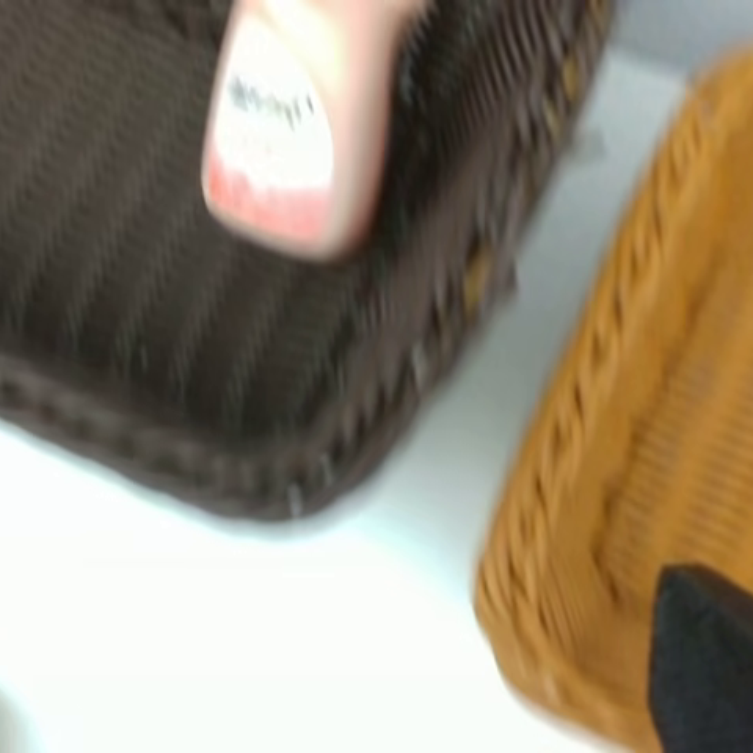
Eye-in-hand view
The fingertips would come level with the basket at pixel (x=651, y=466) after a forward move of 15.7 cm.
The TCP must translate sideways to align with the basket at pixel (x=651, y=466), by 10.7 cm to the right.
